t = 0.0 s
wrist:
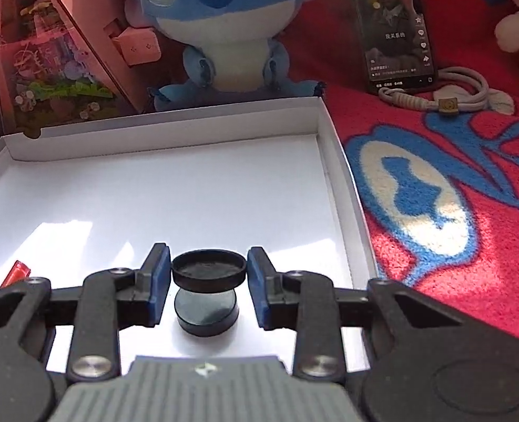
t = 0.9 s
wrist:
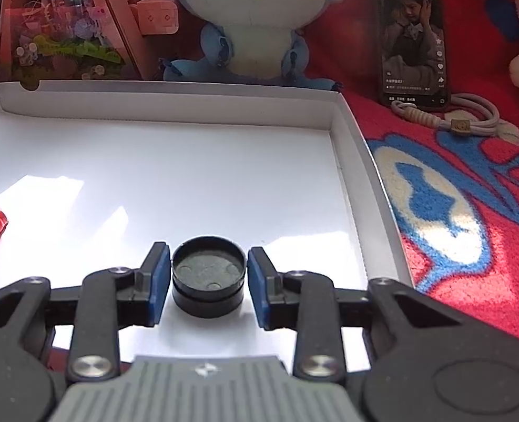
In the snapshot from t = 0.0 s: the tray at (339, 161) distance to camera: 25 centimeters.
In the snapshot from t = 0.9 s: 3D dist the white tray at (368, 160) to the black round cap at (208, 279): 11 centimeters.
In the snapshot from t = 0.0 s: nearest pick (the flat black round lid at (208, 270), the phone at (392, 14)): The flat black round lid.
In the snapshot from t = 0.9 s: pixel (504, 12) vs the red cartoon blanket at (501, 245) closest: The red cartoon blanket at (501, 245).
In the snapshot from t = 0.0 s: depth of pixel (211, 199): 27 centimeters.
